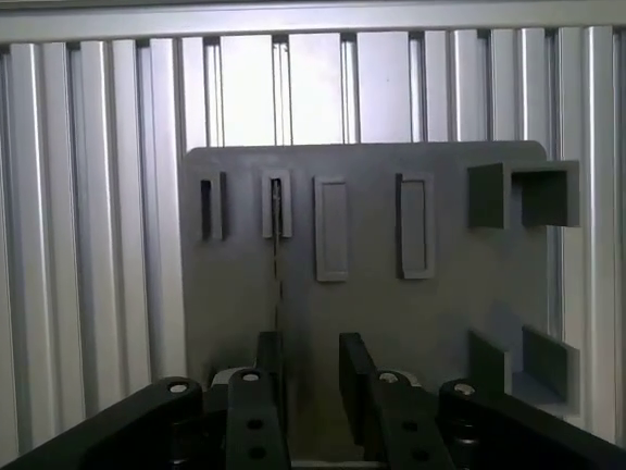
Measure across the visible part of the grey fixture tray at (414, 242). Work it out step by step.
Actual span: about 20.8 cm
Edges: (185, 305), (545, 297)
Apparent span = sqrt((545 - 185)^2 + (305 - 297)^2) = 360 px
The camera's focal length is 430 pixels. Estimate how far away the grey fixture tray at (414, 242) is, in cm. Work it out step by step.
Distance = focal length * actual span / apparent span = 430 * 20.8 / 360 = 24.8 cm
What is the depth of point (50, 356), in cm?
24.8
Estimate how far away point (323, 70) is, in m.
0.248
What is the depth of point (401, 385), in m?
0.104
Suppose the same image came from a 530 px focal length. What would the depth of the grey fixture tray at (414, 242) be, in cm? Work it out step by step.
Distance = focal length * actual span / apparent span = 530 * 20.8 / 360 = 30.6 cm
